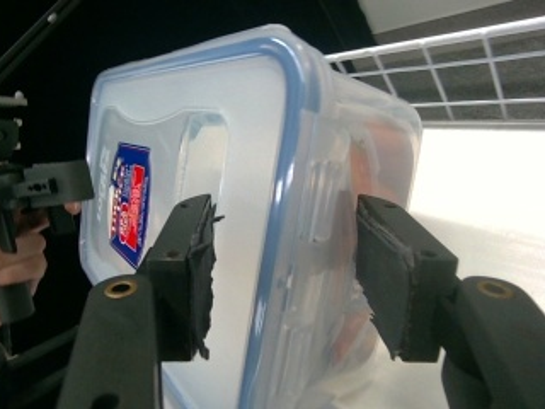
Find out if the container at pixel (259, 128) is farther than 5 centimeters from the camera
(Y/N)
Y.
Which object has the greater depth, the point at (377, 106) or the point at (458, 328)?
point at (377, 106)
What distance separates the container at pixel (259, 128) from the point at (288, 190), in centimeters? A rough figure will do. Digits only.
3
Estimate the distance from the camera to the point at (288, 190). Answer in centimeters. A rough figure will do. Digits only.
9
